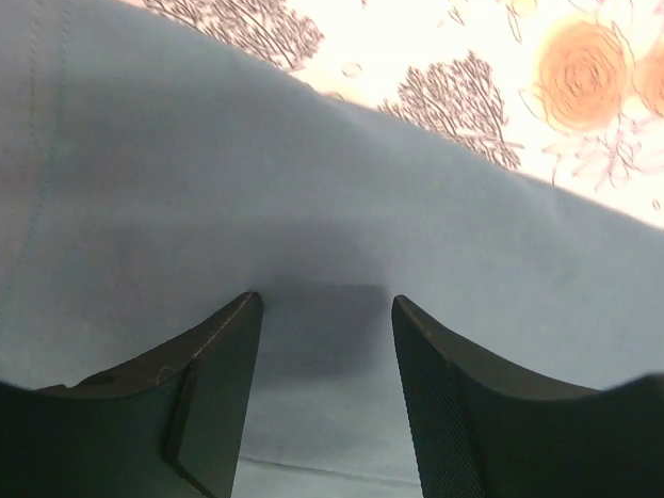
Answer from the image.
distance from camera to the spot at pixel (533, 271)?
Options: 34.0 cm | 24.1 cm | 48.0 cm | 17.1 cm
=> 17.1 cm
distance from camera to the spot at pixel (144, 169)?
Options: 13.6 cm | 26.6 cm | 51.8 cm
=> 13.6 cm
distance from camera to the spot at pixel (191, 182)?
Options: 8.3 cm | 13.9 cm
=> 13.9 cm
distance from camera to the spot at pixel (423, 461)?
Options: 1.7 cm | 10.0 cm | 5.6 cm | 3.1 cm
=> 10.0 cm
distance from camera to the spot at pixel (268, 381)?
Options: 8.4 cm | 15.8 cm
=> 15.8 cm
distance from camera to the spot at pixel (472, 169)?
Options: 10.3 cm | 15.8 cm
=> 15.8 cm
